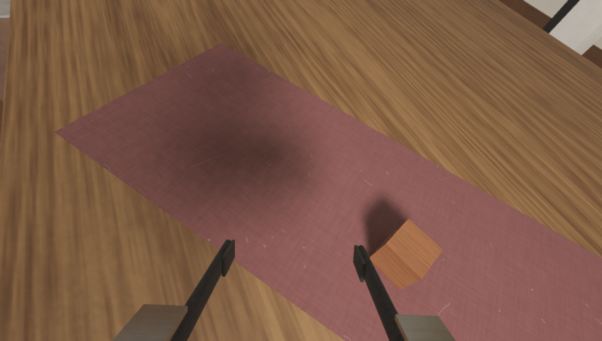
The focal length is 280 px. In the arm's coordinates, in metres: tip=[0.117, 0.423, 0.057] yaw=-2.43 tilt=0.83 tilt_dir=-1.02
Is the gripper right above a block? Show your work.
Block: pixel (406, 255)
Spot straight below the gripper: (276, 285)
Error right in the image ≈ 0.087 m
Error up in the image ≈ 0.020 m
Image right, in the arm's axes = (cos(yaw), sin(yaw)) = (cos(-2.43), sin(-2.43)) = (-0.757, -0.653)
Image up, in the arm's axes = (-sin(yaw), cos(yaw)) = (0.653, -0.757)
Move = error right × image right + error up × image up = 0.087 × (-0.757, -0.653) + 0.020 × (0.653, -0.757) = (-0.053, -0.072) m
New position = tip + move = (0.117, 0.423) + (-0.053, -0.072) = (0.064, 0.351) m
Length of the move = √((-0.053)² + (-0.072)²) = 0.089 m
Lined up (within 0.02 m)? 0.089 ≥ 0.02, so no
